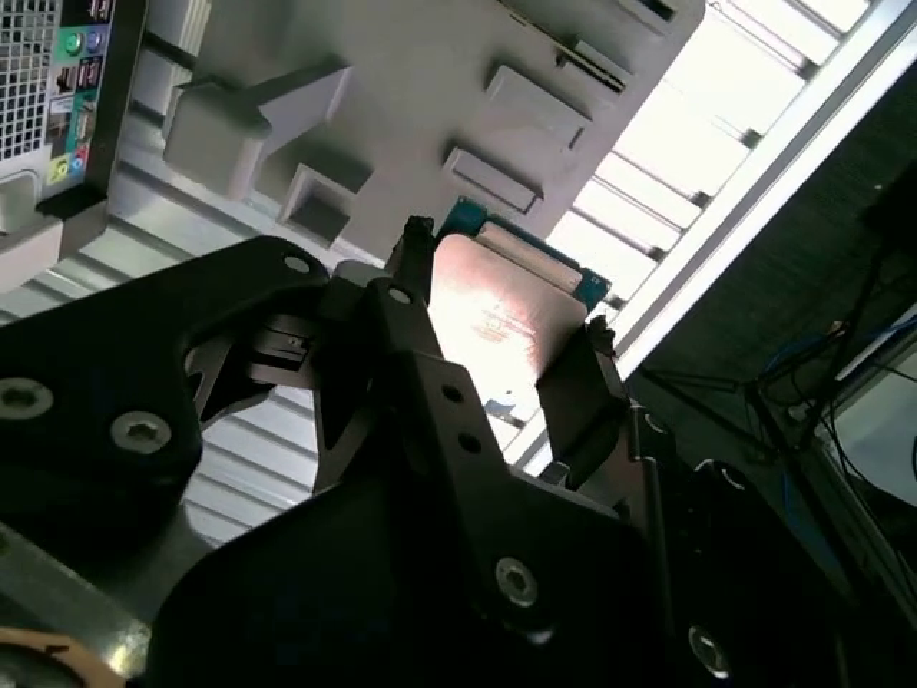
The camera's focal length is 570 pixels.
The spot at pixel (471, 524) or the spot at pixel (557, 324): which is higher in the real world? spot at pixel (471, 524)
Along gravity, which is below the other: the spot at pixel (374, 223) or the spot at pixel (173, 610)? spot at pixel (374, 223)
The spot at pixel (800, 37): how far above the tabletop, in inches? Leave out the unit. 0.0
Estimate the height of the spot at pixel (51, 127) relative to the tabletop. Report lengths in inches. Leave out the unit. 1.7
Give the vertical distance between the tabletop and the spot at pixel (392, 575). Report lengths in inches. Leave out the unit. 11.3
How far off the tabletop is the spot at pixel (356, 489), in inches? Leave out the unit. 10.9
